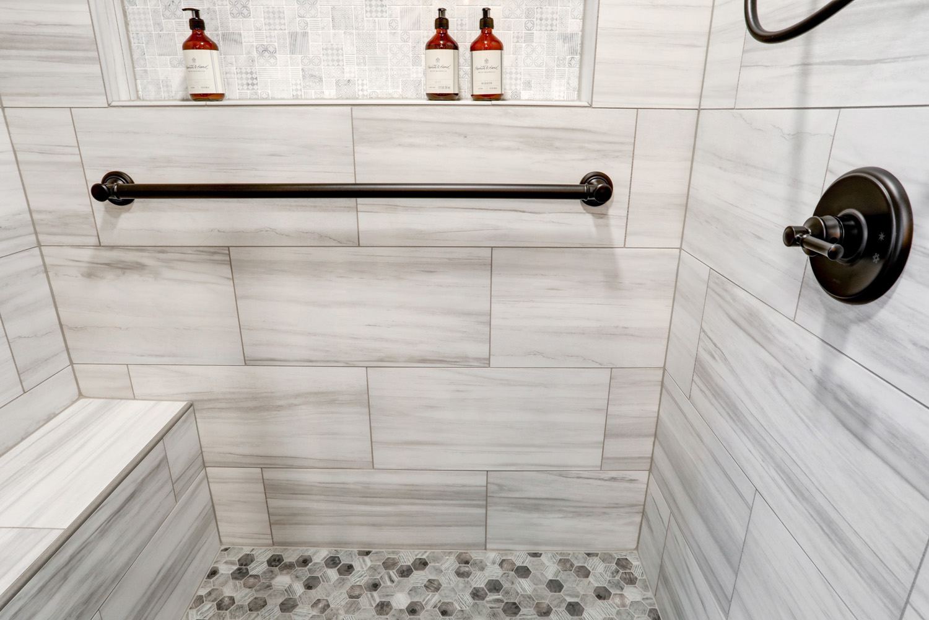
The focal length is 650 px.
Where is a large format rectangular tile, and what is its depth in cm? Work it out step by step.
Pixel: (222, 162)
Edge pixels: (85, 165), (353, 178)
Size in pixels = sqrt((353 - 85)^2 + (178 - 165)^2) = 268 px
Real size: about 59.5 cm
Depth = focal length * real size / size in pixels = 650 * 59.5 / 268 = 144.3 cm
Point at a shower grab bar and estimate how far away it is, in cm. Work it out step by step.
Pixel: (131, 190)
Edge pixels: (90, 190), (610, 190)
Size in pixels = 610 - 90 = 520 px
Real size: about 108.2 cm
Depth = focal length * real size / size in pixels = 650 * 108.2 / 520 = 135.2 cm
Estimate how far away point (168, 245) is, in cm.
151.5
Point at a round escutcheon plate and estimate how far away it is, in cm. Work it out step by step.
Pixel: (877, 235)
Edge pixels: (856, 303), (877, 167)
Size in pixels = sqrt((877 - 856)^2 + (303 - 167)^2) = 138 px
Real size: about 18.6 cm
Depth = focal length * real size / size in pixels = 650 * 18.6 / 138 = 87.6 cm
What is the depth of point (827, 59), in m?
0.99
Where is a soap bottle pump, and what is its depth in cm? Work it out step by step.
Pixel: (202, 63)
Edge pixels: (192, 8), (209, 100)
Size in pixels = sqrt((209 - 192)^2 + (100 - 8)^2) = 94 px
Real size: about 20.1 cm
Depth = focal length * real size / size in pixels = 650 * 20.1 / 94 = 139.0 cm
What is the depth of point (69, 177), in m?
1.47
